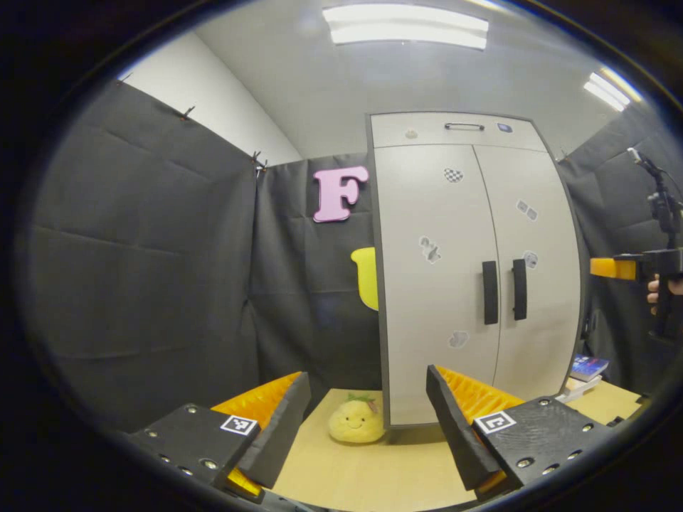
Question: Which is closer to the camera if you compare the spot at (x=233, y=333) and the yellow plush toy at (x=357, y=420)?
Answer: Of the spot at (x=233, y=333) and the yellow plush toy at (x=357, y=420), the shallower in depth is the yellow plush toy at (x=357, y=420).

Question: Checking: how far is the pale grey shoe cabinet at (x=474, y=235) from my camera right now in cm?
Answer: The pale grey shoe cabinet at (x=474, y=235) sits 40.1 centimetres from the camera.

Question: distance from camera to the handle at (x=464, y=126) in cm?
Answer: In this image, the depth of the handle at (x=464, y=126) is roughly 43.3 centimetres.

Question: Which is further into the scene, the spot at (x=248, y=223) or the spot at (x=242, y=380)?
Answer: Between the spot at (x=248, y=223) and the spot at (x=242, y=380), the greater distance from the camera belongs to the spot at (x=248, y=223).

